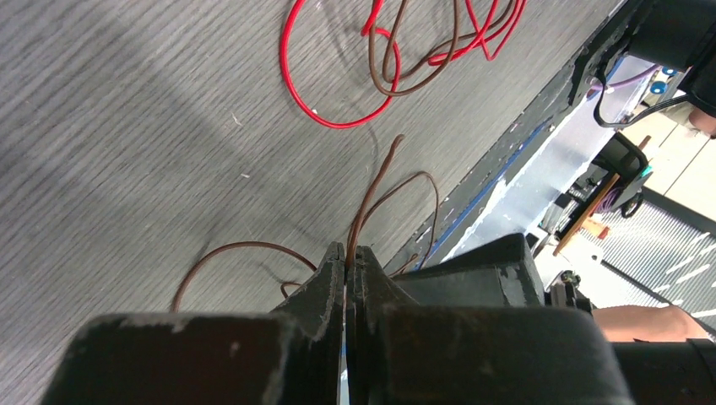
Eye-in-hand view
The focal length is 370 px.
Looking through the camera, the grey tabletop near <127, 126> is about 9cm away.
Out of pixel <47, 162> and pixel <686, 173>, closest to the camera is pixel <47, 162>.
The camera is separated from pixel <671, 283> by 313cm.
The photo places pixel <406, 44> at a depth of 15cm.
In camera coordinates, pixel <682, 276> has a depth of 311cm.
Out of pixel <344, 207> and pixel <55, 335>, closest to the camera is pixel <55, 335>.
